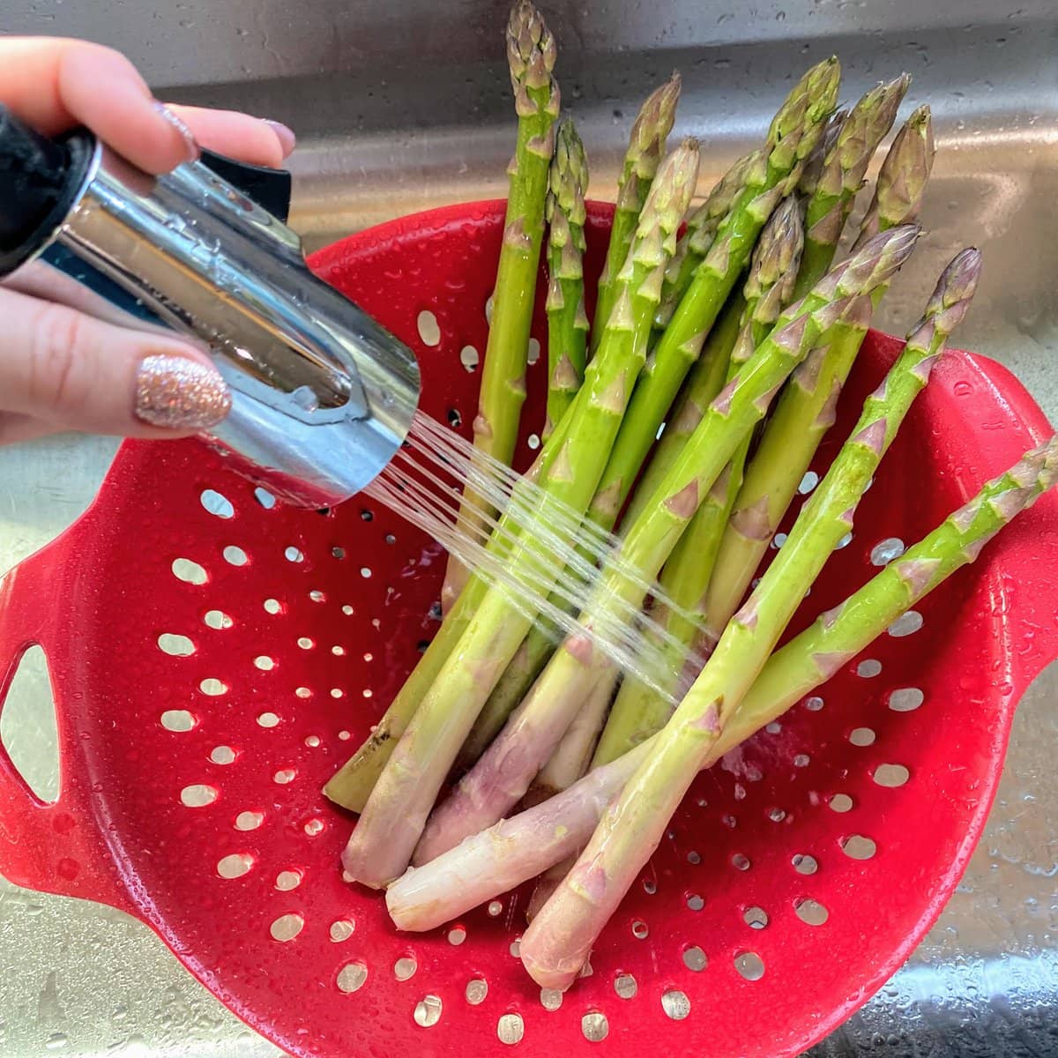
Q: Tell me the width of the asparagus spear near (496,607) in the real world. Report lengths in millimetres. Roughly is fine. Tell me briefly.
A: Approximately 12 millimetres.
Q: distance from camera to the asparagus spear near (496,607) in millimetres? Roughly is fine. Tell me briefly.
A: About 310 millimetres from the camera.
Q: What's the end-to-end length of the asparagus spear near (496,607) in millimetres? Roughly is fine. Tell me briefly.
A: I make the asparagus spear near (496,607) about 185 millimetres.
